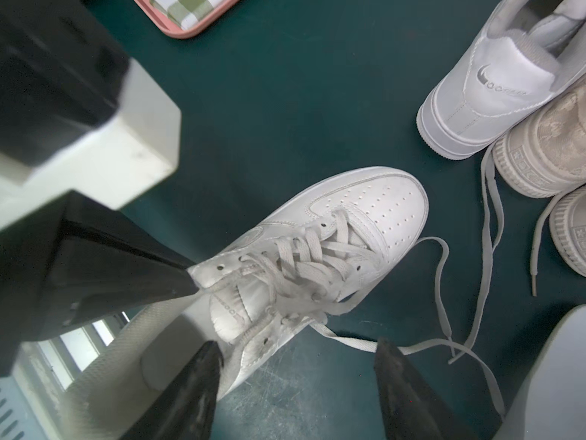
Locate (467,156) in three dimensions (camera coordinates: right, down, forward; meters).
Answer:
(0.180, -0.061, 0.261)

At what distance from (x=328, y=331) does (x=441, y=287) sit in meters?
0.118

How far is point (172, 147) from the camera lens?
0.070 meters

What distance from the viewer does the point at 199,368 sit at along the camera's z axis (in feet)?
0.252

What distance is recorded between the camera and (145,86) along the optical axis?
0.068 meters

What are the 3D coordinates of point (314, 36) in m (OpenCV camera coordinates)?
(0.026, -0.206, 0.301)

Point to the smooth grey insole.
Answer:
(168, 358)

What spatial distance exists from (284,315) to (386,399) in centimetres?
7.9

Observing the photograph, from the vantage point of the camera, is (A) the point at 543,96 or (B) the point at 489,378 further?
(B) the point at 489,378

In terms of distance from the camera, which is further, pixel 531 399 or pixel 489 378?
pixel 489 378

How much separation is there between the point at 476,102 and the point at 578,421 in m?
0.259

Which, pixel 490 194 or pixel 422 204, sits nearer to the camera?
pixel 422 204

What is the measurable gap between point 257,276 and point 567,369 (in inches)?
11.16

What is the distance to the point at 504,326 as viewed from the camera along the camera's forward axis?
0.810ft

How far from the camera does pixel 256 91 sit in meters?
0.288

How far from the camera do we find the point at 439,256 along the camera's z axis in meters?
0.258

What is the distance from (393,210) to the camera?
0.197 meters

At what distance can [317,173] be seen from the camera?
27.2cm
